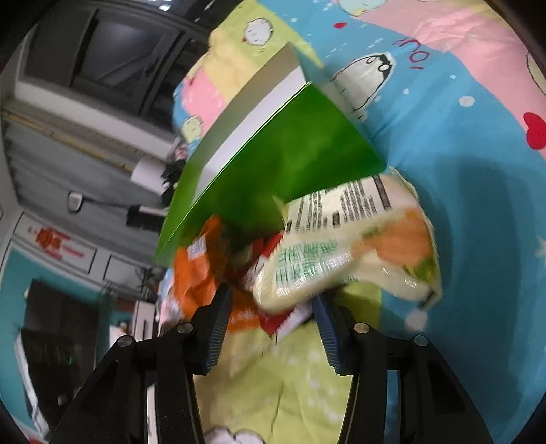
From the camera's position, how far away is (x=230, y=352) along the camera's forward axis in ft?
0.55

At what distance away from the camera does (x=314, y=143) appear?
99 millimetres

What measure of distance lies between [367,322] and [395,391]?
0.04m

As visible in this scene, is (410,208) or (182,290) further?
(182,290)

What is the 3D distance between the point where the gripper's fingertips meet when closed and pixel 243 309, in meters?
0.03

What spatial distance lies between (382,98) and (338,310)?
0.523ft

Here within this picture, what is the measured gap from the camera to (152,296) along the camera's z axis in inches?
75.39

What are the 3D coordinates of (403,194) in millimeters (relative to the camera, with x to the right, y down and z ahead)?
(52, -16, 71)

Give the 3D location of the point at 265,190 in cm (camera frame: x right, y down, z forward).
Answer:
(-0.4, -2.7, 13.1)

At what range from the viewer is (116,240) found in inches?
68.74

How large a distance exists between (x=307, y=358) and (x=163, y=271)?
8.039 feet

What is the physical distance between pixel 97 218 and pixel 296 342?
2.10 metres

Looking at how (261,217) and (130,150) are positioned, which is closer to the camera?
(261,217)

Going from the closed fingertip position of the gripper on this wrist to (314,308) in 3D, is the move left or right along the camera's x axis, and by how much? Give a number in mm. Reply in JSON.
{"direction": "right", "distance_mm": 21}

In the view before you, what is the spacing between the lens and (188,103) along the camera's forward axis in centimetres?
48.0

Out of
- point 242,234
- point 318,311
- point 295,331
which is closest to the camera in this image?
point 318,311

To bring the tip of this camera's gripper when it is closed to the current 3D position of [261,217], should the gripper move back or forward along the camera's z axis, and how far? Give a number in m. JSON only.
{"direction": "forward", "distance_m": 0.028}

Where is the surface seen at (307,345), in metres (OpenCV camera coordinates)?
(0.021, 0.066, 0.112)

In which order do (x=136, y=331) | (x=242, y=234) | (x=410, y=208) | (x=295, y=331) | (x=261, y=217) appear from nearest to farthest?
(x=410, y=208) < (x=295, y=331) < (x=261, y=217) < (x=242, y=234) < (x=136, y=331)

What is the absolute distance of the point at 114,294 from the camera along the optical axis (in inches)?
65.44

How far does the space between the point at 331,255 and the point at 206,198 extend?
9.5 cm

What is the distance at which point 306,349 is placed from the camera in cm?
11.1

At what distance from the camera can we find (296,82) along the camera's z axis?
22.3 cm

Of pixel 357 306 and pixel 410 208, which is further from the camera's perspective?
pixel 357 306

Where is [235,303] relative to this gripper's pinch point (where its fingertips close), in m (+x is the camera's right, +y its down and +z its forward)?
(-0.026, 0.012, 0.012)

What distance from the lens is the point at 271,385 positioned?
0.12 meters
